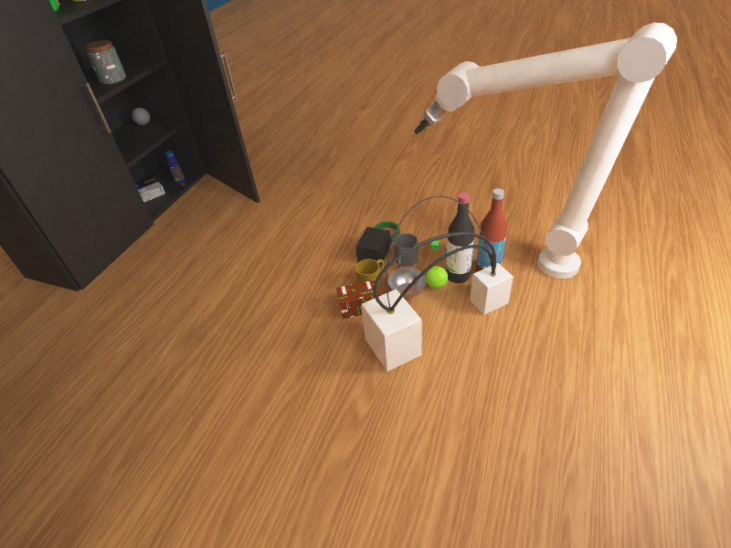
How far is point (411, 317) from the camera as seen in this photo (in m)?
1.218

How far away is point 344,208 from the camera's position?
6.053 ft

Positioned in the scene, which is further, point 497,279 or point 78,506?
point 497,279

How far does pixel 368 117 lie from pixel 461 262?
1.247 m

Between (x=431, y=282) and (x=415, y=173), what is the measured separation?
686 mm

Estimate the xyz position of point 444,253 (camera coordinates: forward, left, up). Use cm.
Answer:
(159.9, -26.3, 6.8)

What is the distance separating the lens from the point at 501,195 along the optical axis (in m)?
1.322

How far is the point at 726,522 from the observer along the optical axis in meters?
0.958

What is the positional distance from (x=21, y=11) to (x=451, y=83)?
1.157 metres

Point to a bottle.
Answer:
[492,231]

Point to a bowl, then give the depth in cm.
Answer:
(404, 279), 151.8 cm

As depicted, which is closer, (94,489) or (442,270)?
(94,489)

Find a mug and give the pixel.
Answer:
[406, 242]

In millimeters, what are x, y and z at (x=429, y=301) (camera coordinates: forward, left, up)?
(1457, -192, -84)

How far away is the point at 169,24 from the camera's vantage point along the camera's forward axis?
163.1 centimetres

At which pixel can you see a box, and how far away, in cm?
(373, 245), 155.9 cm

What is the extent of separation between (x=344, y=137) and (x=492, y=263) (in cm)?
119.8

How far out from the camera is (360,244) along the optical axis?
156.7 cm

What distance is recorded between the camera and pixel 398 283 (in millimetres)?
1512

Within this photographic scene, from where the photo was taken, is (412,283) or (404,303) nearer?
(412,283)

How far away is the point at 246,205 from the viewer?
1.910m
